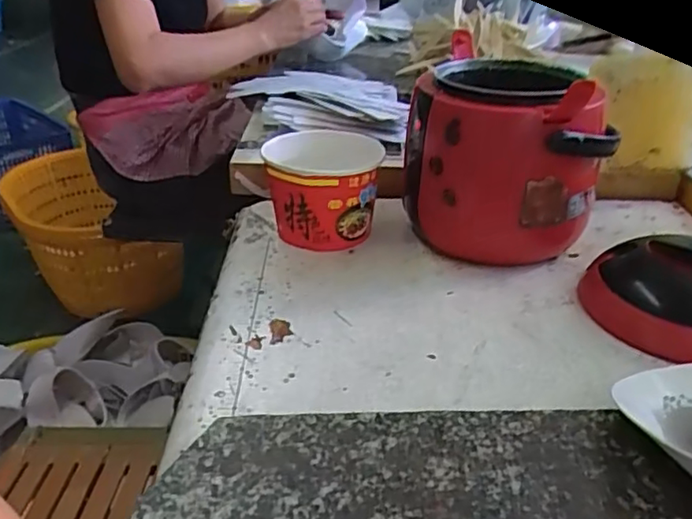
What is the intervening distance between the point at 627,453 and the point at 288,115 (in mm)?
554

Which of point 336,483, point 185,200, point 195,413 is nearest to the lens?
point 336,483

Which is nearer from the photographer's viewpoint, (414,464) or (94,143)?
(414,464)

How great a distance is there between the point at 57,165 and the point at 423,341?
5.259ft

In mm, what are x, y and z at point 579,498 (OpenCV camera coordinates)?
(128, 130, 342)

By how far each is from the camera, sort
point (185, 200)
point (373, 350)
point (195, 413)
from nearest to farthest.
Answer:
point (195, 413)
point (373, 350)
point (185, 200)

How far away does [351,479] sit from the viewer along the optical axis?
0.354 meters

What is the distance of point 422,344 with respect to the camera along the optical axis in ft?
1.599

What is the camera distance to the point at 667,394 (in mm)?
391

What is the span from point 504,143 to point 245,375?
11.28 inches

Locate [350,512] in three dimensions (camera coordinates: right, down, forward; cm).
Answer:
(0.2, 13.6, 33.6)

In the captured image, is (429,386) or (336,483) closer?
(336,483)

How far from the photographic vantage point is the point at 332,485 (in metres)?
0.350

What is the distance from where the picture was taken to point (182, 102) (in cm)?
106.2

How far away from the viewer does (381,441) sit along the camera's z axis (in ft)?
1.244

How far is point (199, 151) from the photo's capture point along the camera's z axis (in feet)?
3.617

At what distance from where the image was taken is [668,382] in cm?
40.3

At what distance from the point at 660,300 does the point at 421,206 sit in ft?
0.703

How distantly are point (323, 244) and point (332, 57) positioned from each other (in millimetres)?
509

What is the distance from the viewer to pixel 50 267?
5.276ft

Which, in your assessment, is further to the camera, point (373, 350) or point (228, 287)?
point (228, 287)

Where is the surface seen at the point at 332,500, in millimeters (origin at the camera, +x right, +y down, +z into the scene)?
(-7, 132, 342)

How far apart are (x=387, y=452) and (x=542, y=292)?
0.830 feet
